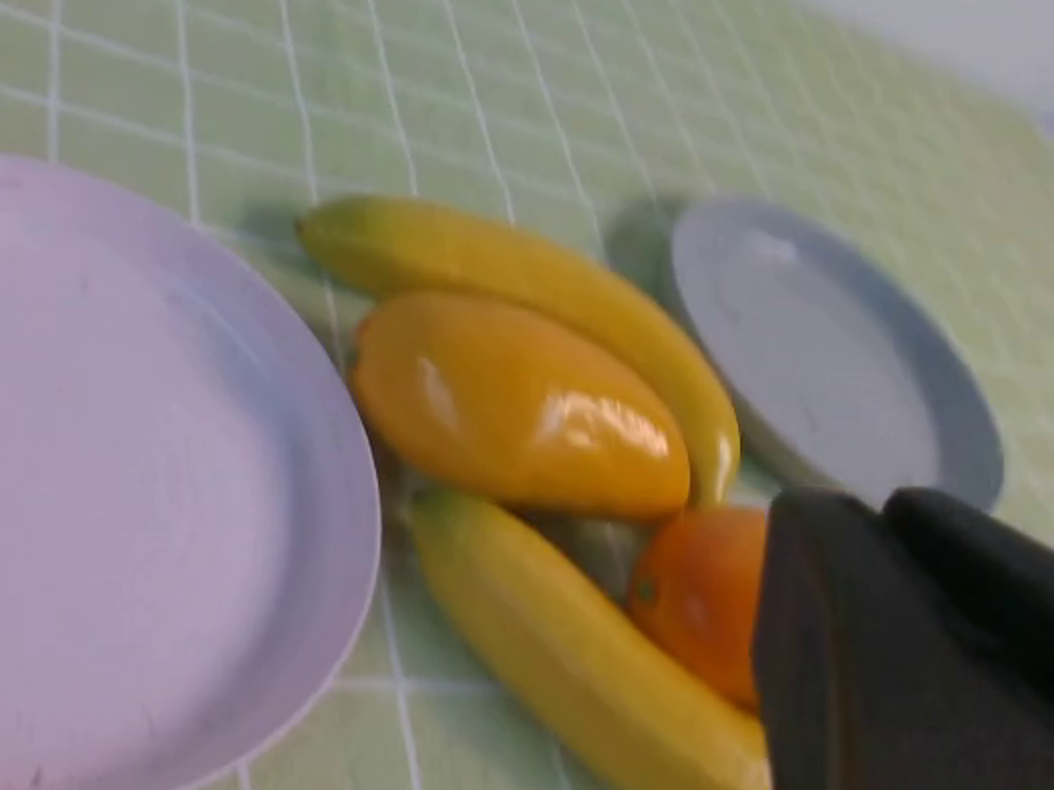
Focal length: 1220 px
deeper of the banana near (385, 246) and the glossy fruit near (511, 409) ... The banana
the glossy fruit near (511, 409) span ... 0.109 m
